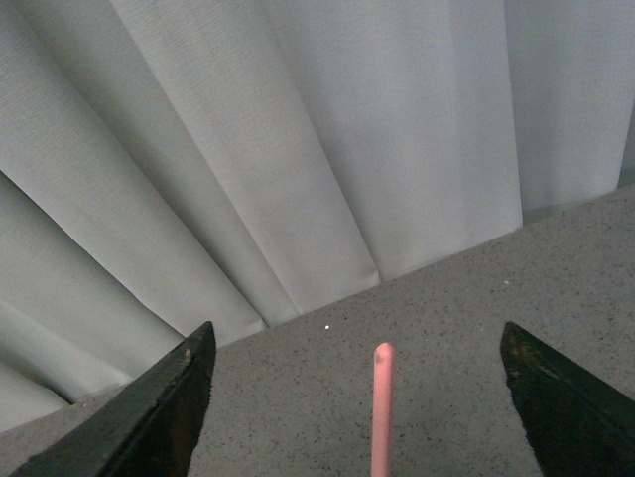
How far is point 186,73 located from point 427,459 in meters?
0.328

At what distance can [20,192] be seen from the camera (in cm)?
29.7

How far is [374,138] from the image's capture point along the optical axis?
0.343 metres

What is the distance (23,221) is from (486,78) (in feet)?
1.242

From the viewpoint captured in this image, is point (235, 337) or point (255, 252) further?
point (235, 337)

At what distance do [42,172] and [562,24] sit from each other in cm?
41.6

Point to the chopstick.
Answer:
(380, 418)

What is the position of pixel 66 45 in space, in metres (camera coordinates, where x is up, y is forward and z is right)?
(0.134, 0.264, -0.170)

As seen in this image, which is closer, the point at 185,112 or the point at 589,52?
the point at 185,112

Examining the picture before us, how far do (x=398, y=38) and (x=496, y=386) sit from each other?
0.927ft

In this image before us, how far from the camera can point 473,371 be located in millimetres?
338

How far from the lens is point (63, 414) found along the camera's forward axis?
0.468 metres

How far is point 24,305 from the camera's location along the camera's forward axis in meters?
0.358

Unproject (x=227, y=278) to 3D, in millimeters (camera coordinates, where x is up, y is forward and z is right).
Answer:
(-36, 408, -93)

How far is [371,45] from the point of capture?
28.9 centimetres

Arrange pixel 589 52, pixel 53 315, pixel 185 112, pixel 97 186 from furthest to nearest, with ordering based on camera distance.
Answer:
1. pixel 53 315
2. pixel 589 52
3. pixel 97 186
4. pixel 185 112

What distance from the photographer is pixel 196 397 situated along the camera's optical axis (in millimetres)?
86

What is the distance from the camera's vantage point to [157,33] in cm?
23.0
